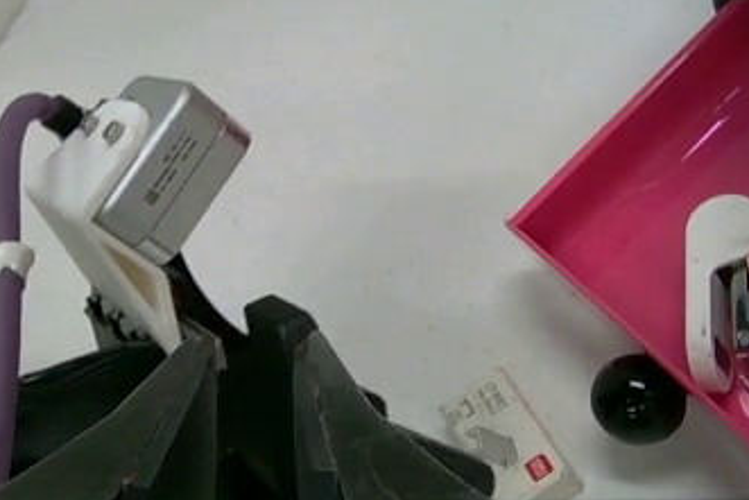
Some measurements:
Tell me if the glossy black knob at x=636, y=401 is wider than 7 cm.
Nope

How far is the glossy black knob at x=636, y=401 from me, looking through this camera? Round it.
Approx. 0.28 m

